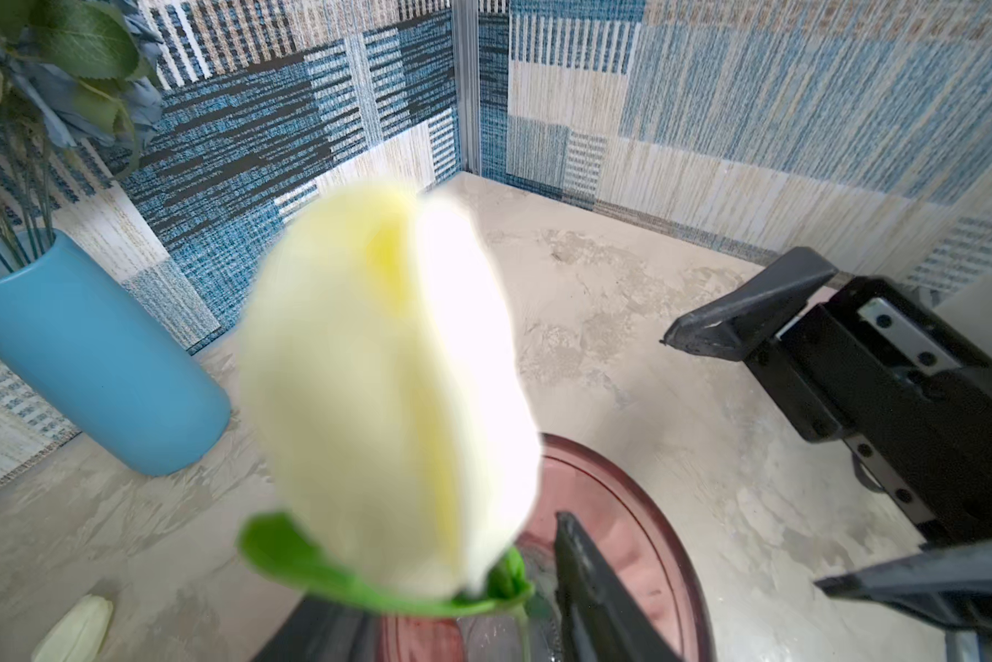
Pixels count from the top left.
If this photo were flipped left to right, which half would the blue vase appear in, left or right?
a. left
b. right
b

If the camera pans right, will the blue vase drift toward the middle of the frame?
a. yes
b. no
b

